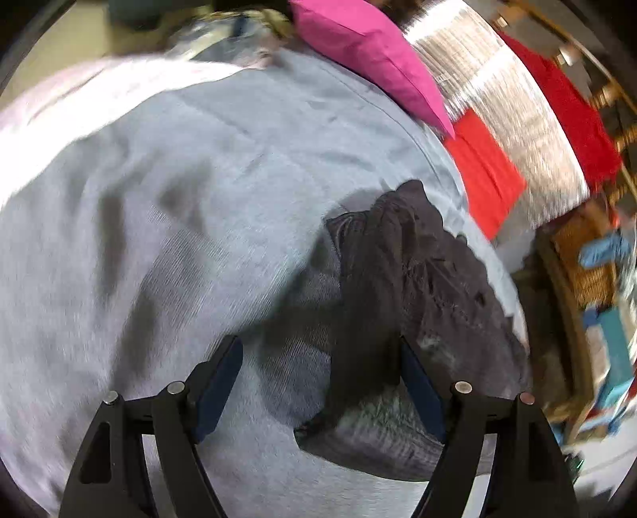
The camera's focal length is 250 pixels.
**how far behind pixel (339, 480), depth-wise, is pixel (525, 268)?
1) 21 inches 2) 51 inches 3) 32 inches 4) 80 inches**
3

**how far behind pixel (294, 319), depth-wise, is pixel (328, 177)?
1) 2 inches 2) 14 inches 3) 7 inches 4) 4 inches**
4

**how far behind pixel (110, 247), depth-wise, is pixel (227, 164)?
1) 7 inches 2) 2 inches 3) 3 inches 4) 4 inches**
3

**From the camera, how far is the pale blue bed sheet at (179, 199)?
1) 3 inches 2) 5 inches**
2

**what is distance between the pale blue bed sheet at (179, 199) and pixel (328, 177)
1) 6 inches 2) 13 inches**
1

